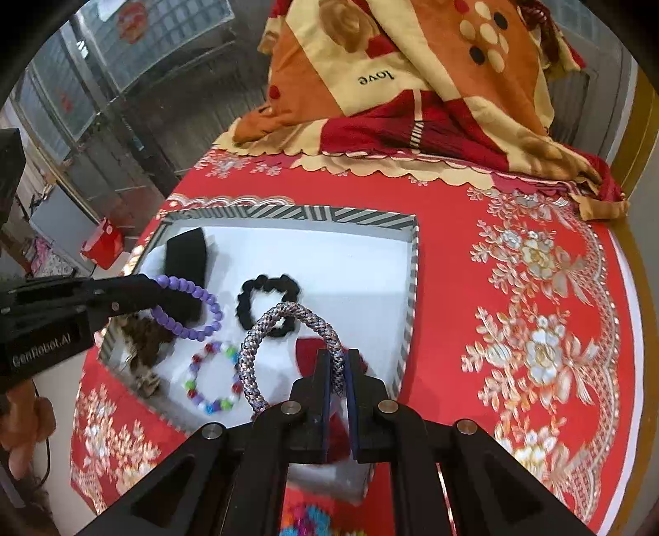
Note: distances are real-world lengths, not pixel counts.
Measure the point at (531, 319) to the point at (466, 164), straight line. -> 22 cm
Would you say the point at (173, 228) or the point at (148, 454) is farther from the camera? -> The point at (173, 228)
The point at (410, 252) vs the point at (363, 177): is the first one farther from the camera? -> No
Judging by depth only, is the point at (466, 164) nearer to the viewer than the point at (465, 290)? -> No
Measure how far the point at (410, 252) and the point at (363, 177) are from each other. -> 13 cm
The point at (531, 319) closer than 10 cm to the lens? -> No
